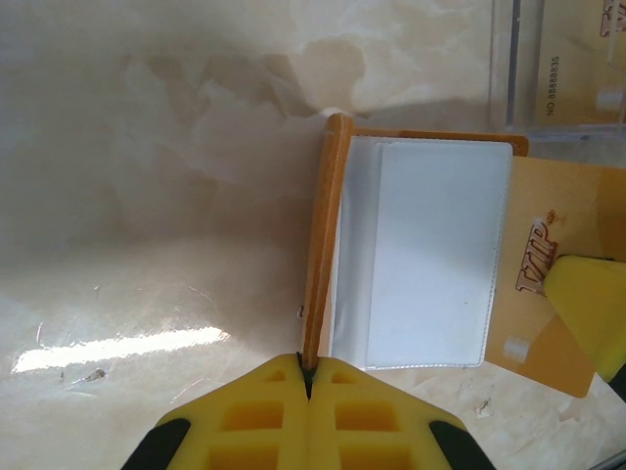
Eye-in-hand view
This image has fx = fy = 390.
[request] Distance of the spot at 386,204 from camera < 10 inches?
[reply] yep
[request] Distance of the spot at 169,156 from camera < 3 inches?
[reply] nope
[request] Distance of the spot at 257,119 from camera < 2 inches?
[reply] nope
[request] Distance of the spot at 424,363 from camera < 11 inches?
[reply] yep
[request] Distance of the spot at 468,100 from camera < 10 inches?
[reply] yep
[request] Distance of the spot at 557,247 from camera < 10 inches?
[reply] yep
